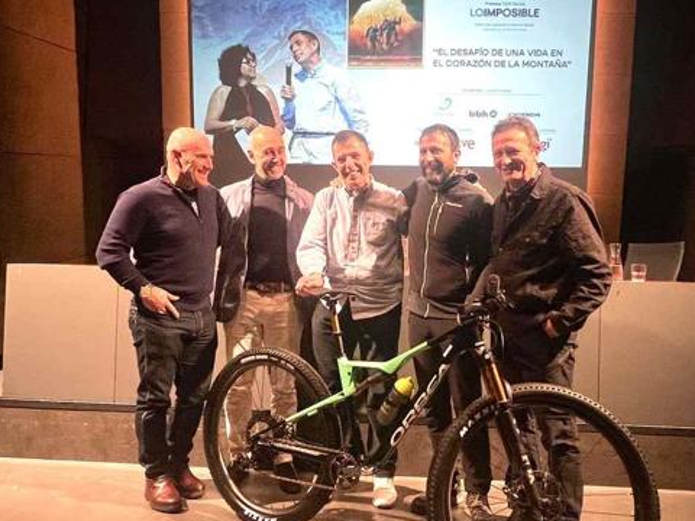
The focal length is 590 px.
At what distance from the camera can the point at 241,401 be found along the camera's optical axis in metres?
3.25

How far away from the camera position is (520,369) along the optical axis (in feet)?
8.62

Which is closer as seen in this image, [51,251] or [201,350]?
[201,350]

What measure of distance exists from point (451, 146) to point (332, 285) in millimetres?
983

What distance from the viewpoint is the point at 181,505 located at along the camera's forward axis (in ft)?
10.1

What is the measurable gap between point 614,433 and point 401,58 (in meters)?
3.74

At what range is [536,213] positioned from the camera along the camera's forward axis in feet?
8.21

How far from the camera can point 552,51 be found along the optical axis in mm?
4754

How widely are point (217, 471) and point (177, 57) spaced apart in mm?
3837

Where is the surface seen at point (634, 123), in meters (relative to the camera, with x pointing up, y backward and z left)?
(1.27, -5.24, -2.67)

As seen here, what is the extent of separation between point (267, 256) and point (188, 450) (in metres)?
1.09

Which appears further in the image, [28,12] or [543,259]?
[28,12]

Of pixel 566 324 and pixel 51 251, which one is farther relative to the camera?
pixel 51 251

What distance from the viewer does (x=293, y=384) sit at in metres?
3.17

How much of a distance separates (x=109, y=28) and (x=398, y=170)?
3.08 meters

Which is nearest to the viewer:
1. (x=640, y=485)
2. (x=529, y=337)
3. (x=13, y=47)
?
(x=640, y=485)

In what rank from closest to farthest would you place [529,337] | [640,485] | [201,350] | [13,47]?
[640,485] < [529,337] < [201,350] < [13,47]

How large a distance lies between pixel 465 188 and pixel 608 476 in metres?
1.80

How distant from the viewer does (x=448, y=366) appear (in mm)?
2511

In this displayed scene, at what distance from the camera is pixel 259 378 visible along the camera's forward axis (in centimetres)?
340

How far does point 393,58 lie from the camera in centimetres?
498

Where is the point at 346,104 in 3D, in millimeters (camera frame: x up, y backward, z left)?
(1357, -5084, 2)

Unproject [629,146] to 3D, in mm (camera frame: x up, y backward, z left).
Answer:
(1070, -5324, -2654)
